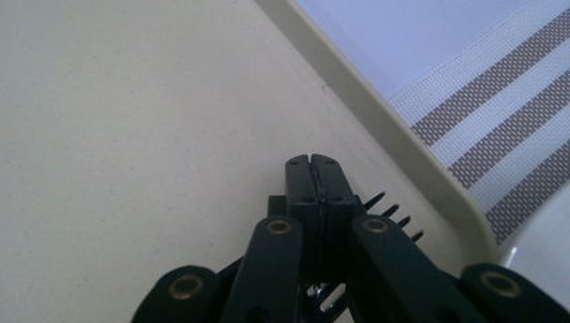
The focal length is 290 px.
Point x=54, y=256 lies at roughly 4.2 in from the camera.
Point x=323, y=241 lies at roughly 3.1 in from the camera.
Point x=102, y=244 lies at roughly 4.3 in from the camera.
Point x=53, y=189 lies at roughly 4.5 in from the camera.
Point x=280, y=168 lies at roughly 4.7 in from the camera.
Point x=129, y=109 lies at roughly 4.9 in from the camera.
